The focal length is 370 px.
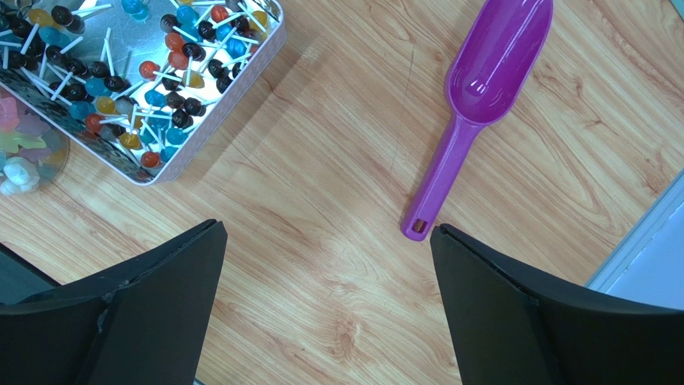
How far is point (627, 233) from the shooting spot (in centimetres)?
38.2

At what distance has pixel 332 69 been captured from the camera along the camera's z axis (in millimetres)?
327

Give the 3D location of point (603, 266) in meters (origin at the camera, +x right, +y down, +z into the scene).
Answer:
(0.263, 0.074, 0.381)

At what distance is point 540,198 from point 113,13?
41.5 centimetres

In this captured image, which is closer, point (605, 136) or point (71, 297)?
point (71, 297)

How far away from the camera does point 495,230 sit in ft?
1.189

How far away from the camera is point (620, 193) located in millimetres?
376

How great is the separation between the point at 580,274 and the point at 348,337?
240 millimetres

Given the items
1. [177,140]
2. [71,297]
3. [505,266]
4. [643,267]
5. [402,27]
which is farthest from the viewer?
[643,267]

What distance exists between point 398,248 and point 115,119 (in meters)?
0.265

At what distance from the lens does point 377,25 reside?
1.076ft

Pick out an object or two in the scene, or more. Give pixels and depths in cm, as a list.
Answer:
- metal tray (132, 69): 29.8 cm

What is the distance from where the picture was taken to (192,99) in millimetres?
298

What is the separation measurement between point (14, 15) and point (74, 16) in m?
0.043

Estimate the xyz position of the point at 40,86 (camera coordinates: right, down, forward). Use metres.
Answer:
(-0.242, -0.085, 0.287)

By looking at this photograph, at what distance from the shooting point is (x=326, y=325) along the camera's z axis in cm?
35.0

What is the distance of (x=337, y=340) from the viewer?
1.159 feet

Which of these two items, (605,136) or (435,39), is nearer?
(435,39)
